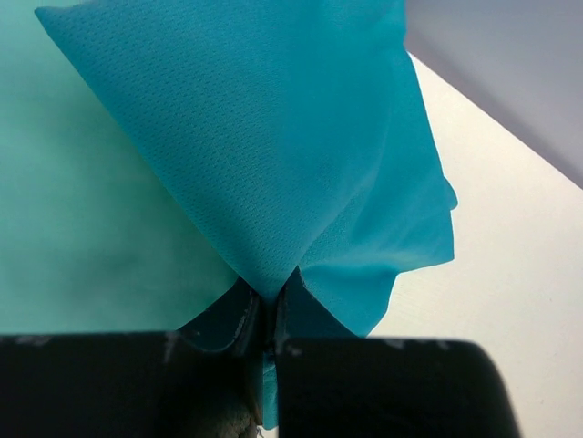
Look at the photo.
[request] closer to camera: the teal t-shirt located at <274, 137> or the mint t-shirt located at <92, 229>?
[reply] teal t-shirt
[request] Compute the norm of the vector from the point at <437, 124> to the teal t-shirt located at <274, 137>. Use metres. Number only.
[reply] 0.171
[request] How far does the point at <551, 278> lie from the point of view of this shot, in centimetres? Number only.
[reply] 34.8
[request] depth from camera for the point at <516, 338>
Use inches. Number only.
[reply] 13.4
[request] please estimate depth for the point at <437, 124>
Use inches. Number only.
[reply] 10.2
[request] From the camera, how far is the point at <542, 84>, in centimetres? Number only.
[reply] 22.4
